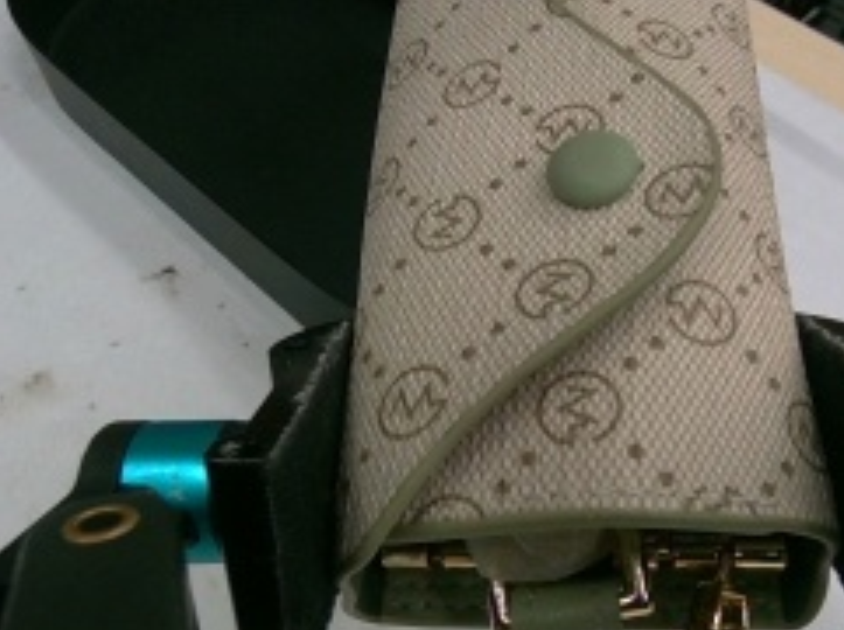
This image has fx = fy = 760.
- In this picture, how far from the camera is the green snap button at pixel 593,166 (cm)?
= 9.3
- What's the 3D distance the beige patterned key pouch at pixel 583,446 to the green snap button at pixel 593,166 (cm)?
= 3.5
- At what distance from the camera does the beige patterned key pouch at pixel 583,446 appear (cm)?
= 8.3
